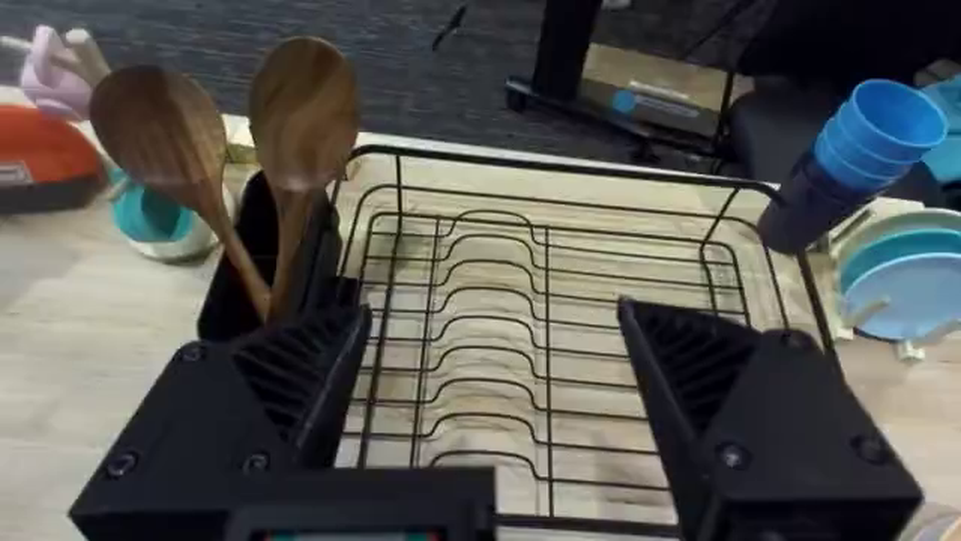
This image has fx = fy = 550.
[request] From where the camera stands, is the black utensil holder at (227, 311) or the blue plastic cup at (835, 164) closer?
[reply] black utensil holder
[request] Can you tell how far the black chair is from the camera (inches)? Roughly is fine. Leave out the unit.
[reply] 50
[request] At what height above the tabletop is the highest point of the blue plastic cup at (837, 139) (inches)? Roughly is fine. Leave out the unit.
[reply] 6
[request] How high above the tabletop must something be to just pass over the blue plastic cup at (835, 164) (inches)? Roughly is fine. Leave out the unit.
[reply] 5
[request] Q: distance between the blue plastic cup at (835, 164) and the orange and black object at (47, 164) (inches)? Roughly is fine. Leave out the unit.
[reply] 28
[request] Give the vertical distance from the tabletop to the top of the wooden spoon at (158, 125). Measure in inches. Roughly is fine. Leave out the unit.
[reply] 9
